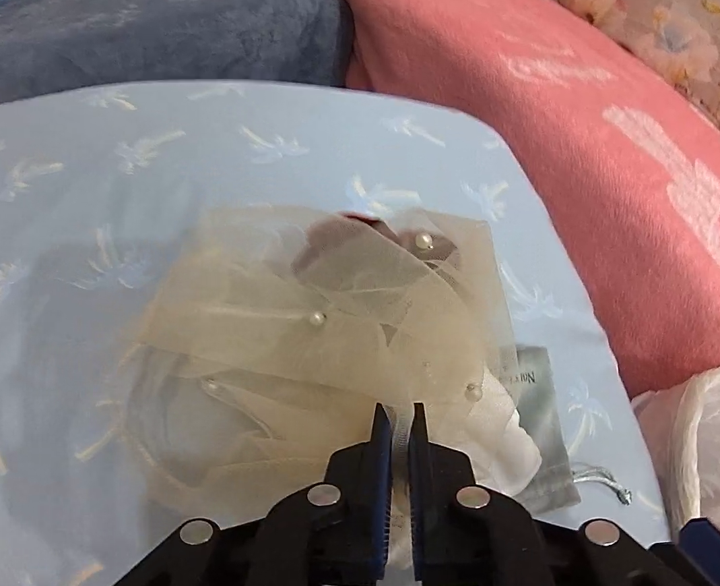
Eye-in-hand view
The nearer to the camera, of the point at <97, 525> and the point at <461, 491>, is the point at <461, 491>.
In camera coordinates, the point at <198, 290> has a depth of 7.4 inches.
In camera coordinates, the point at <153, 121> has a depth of 10.3 inches.
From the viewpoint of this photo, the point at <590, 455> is 8.0 inches away.
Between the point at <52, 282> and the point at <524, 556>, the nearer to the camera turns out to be the point at <524, 556>.
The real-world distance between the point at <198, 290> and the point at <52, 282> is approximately 3.6 inches.
